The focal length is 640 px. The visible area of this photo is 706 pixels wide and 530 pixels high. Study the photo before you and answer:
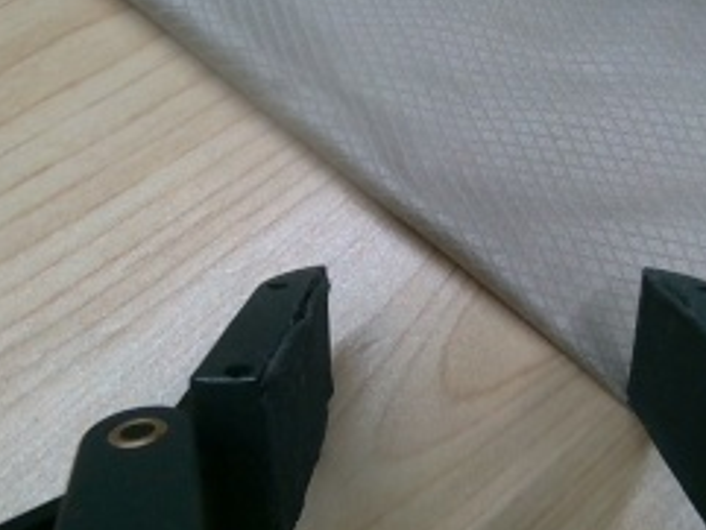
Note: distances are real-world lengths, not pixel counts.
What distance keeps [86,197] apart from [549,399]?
0.313 feet

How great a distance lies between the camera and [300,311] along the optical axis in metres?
0.083

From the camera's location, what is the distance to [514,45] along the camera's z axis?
0.441 ft

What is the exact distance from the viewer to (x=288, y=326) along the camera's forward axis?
0.258 ft

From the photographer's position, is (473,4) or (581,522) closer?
(581,522)

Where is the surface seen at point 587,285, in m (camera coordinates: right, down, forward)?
(0.043, 0.004, 0.112)

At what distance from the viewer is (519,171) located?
0.402 ft

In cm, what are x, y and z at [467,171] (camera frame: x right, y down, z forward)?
(2.2, -1.8, 12.3)

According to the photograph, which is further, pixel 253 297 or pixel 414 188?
pixel 414 188

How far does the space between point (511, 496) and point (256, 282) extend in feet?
0.190

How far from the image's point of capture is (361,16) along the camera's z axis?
140 millimetres

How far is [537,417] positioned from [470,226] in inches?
1.46

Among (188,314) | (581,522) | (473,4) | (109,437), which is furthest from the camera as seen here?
(473,4)

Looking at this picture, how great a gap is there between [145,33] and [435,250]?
8.2cm

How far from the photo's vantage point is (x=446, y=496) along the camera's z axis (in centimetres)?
10.0

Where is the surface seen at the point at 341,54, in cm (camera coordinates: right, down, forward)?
(-0.2, -4.4, 13.6)

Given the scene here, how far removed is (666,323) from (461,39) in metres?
0.082

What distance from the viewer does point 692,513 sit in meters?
0.096

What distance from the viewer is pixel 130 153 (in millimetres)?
133

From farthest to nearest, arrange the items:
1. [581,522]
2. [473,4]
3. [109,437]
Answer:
[473,4]
[581,522]
[109,437]

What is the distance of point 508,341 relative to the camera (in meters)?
0.110

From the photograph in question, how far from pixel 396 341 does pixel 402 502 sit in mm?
27

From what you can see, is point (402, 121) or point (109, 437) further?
point (402, 121)
